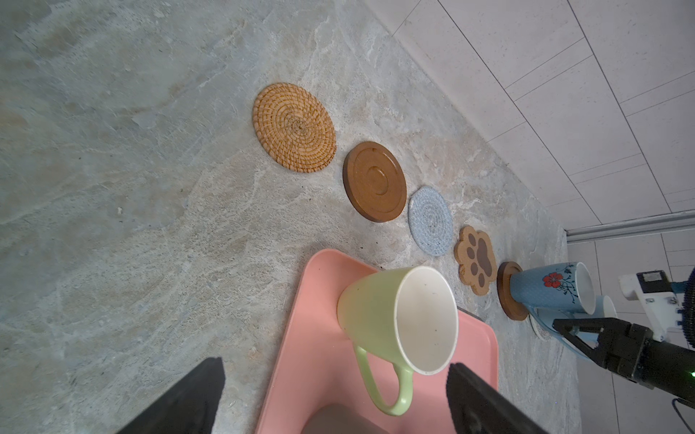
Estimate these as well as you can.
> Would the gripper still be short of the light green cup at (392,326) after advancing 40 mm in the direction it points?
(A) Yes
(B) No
A
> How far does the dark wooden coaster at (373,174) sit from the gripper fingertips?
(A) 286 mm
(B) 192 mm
A
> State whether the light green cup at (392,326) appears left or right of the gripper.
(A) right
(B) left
A
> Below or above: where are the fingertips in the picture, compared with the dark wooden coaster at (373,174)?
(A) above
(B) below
B
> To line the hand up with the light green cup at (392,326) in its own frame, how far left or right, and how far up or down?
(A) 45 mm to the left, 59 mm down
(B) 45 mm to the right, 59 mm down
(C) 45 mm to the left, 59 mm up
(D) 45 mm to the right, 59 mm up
B
